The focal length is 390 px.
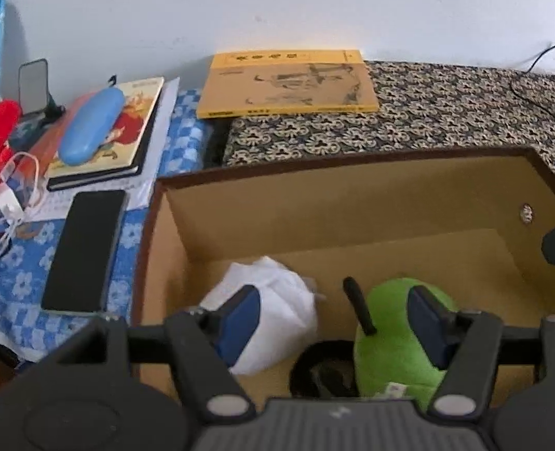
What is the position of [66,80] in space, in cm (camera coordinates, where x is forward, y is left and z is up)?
(64.7, 43.1, 27.1)

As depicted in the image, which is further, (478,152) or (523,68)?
(523,68)

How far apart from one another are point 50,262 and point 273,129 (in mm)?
330

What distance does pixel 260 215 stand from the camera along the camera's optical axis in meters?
0.32

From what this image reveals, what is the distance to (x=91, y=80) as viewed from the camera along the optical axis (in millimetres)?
653

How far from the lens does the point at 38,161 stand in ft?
1.54

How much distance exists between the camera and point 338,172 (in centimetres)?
29.8

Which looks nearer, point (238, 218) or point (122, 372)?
point (122, 372)

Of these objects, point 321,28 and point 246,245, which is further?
point 321,28

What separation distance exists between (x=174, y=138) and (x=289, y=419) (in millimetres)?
505

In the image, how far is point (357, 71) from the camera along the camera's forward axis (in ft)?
1.86

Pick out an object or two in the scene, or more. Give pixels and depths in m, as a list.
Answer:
- cardboard box (357, 197): 0.317 m
- green plush toy (396, 345): 0.215 m

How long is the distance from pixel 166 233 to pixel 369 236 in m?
0.18

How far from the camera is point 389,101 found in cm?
53.2

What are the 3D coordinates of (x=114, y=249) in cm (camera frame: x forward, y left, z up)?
(39.5, 17.7, -2.8)

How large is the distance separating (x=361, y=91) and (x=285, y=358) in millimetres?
401

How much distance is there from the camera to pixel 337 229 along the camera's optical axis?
1.123 feet

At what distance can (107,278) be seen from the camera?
368 mm
